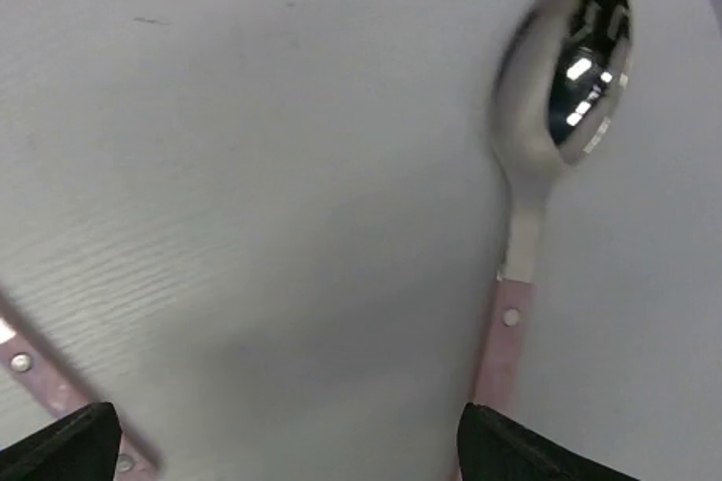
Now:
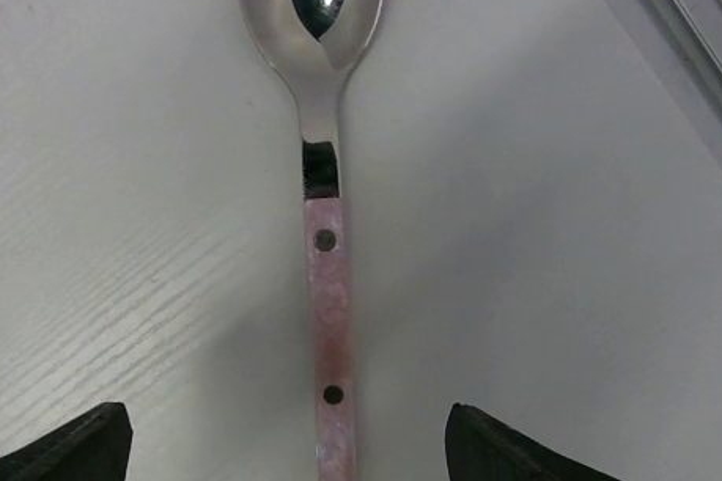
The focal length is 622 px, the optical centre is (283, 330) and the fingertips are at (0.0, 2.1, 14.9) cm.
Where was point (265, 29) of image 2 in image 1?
[509, 130]
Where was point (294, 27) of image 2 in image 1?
[541, 137]
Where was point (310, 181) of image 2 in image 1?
[506, 263]
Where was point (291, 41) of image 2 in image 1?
[535, 148]
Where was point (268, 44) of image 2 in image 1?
[505, 143]
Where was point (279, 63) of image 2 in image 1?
[508, 161]
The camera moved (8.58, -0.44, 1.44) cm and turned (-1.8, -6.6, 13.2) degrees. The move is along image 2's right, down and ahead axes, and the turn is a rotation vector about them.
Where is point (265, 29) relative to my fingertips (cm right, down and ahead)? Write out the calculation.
Match in image 1: (509, 130)
Lens distortion: small
Without the rotation = (509, 130) rotated by (1.8, 6.6, -13.2) degrees = (538, 41)
Disparity in x = 538 − 265 = 273 px
Pixels from centre = 538 − 283 = 255 px
Depth = (focal length × move right − pixels from centre × move ahead) ÷ disparity = (622 × 8.58 − 255 × 1.44) ÷ 273 = (5336.76 − 367.2) ÷ 273 = 4969.56 ÷ 273 = 18.2 cm
Right of the camera = (x − centre x) × depth ÷ focal length = (265 − 283) × 18.2 ÷ 622 = -0.5 cm
Down from the camera = (y − centre y) × depth ÷ focal length = (29 − 330) × 18.2 ÷ 622 = -8.8 cm
Offset = (right, down, depth) − fingertips = (-0.5, -8.8, 18.2) − (0.0, 2.1, 14.9) = (-0.5, -10.9, 3.3) cm
Between the fingers? no
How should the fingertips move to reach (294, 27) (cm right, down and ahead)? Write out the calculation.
Match in image 1: (541, 137)
Lens distortion: small
Without the rotation = (541, 137) rotated by (1.8, 6.6, -13.2) degrees = (575, 38)
Disparity in x = 575 − 294 = 281 px
Pixels from centre = 575 − 283 = 292 px
Depth = (focal length × move right − pixels from centre × move ahead) ÷ disparity = (622 × 8.58 − 292 × 1.44) ÷ 281 = (5336.76 − 420.48) ÷ 281 = 4916.28 ÷ 281 = 17.5 cm
Right of the camera = (x − centre x) × depth ÷ focal length = (294 − 283) × 17.5 ÷ 622 = 0.3 cm
Down from the camera = (y − centre y) × depth ÷ focal length = (27 − 330) × 17.5 ÷ 622 = -8.5 cm
Offset = (right, down, depth) − fingertips = (0.3, -8.5, 17.5) − (0.0, 2.1, 14.9) = (0.3, -10.6, 2.6) cm
Between the fingers? no
